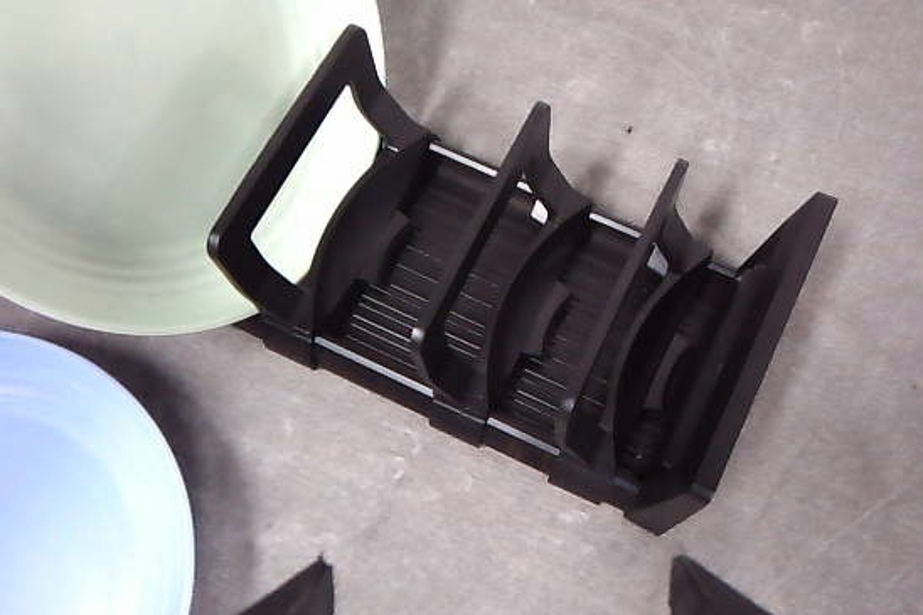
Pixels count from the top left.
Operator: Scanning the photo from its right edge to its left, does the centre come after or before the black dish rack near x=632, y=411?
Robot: After.
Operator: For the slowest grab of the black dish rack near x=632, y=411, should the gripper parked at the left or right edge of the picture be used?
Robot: Left.
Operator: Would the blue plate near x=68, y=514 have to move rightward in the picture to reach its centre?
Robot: Yes.
